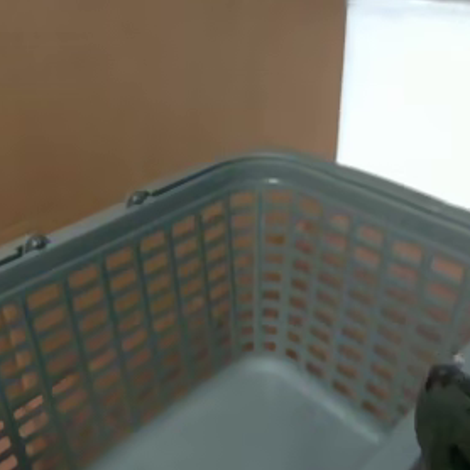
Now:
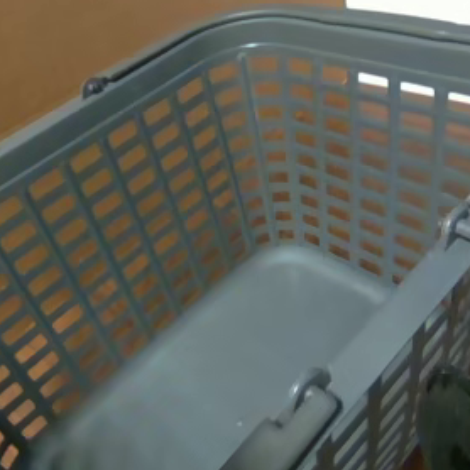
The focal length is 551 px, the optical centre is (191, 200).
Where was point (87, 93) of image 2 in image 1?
[130, 203]
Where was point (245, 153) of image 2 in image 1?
[247, 269]
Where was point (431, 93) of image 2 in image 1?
[419, 254]
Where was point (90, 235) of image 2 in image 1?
[107, 326]
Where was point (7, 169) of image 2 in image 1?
[54, 259]
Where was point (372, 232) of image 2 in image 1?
[349, 357]
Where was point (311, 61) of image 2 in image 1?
[320, 205]
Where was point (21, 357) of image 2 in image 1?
[23, 431]
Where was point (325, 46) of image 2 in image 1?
[334, 196]
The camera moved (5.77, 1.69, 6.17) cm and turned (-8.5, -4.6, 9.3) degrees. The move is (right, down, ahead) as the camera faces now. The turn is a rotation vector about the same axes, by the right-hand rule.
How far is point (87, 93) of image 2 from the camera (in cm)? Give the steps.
Same point in image 1: (130, 203)
Lens distortion: small
With the camera's turn undone = (130, 203) rotated by (8.5, 4.6, -9.3) degrees = (169, 128)
Parallax in x = 169 - 87 = 82 px
Pixels from centre = 169 - 191 = -22 px
Depth = (focal length * move right - pixels from centre * move ahead) / parallax = (551 * 5.77 - (-22) * 6.17) / 82 = (3179.27 - (-135.74)) / 82 = 3315.01 / 82 = 40.4 cm
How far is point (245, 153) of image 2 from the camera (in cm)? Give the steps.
Same point in image 1: (247, 269)
Lens distortion: small
With the camera's turn undone = (247, 269) rotated by (8.5, 4.6, -9.3) degrees = (295, 174)
Parallax in x = 295 - 245 = 50 px
Pixels from centre = 295 - 191 = 104 px
Depth = (focal length * move right - pixels from centre * move ahead) / parallax = (551 * 5.77 - 104 * 6.17) / 50 = (3179.27 - 641.68) / 50 = 2537.59 / 50 = 50.8 cm
